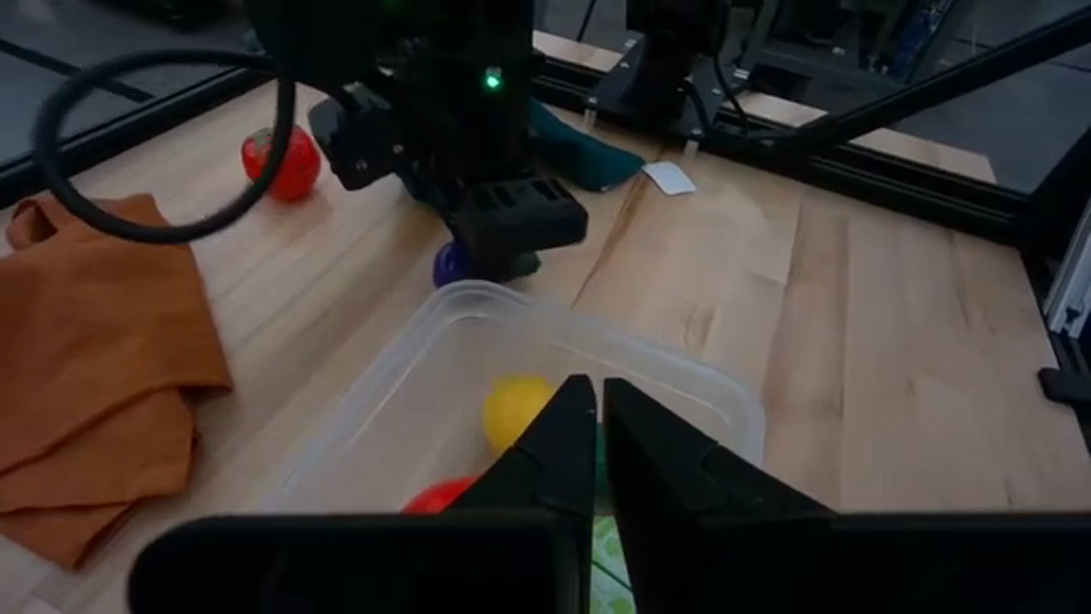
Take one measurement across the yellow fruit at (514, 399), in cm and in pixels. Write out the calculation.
Actual span ≈ 3.8 cm
Edges: (485, 436), (533, 377)
Span in pixels = √((533 - 485)² + (436 - 377)²) = 76 px
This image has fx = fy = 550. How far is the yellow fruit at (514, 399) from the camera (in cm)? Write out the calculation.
Distance = focal length · actual span / span in pixels = 550 · 3.8 / 76 = 27.5 cm
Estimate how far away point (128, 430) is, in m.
0.259
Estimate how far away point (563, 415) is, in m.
0.086
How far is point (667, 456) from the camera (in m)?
0.072
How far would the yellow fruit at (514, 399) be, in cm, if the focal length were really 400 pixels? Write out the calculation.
Distance = focal length · actual span / span in pixels = 400 · 3.8 / 76 = 20.0 cm
